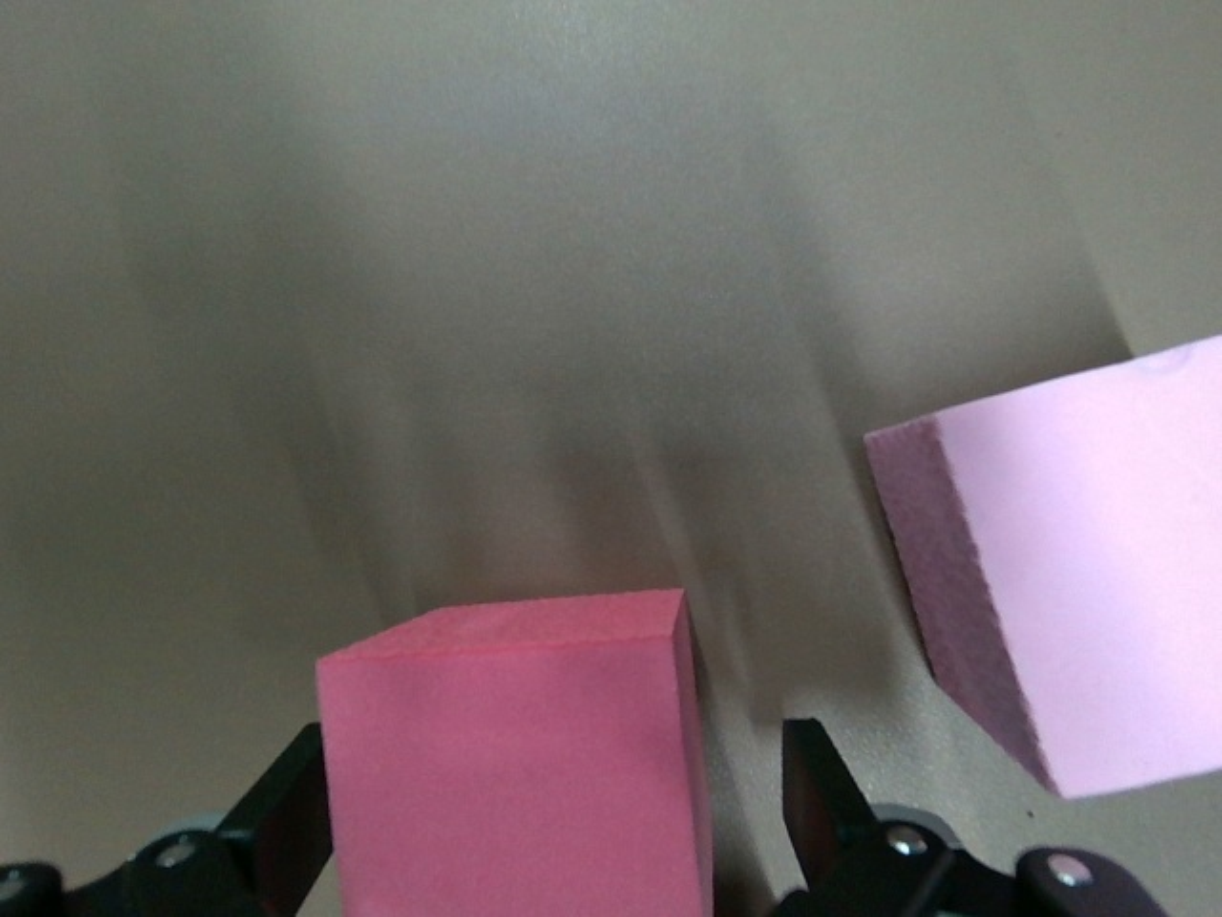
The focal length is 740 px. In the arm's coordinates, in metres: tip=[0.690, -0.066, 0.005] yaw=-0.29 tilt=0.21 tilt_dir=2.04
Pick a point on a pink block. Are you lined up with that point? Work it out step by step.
Pink block: at (1054, 507)
Where the gripper would land: (566, 730)
Error right in the image ≈ 0.081 m
Error up in the image ≈ 0.050 m
Image right, in the arm's axes = (cos(yaw), sin(yaw)) = (cos(-0.29), sin(-0.29)) = (0.958, -0.286)
Image up, in the arm's axes = (-sin(yaw), cos(yaw)) = (0.286, 0.958)
Move = error right * image right + error up * image up = 0.081 * (0.958, -0.286) + 0.050 * (0.286, 0.958) = (0.092, 0.025) m
New position = tip + move = (0.690, -0.066) + (0.092, 0.025) = (0.782, -0.041) m
Length of the move = sqrt(0.092^2 + 0.025^2) = 0.095 m
Lined up (within 0.02 m)? 0.095 >= 0.02, so no
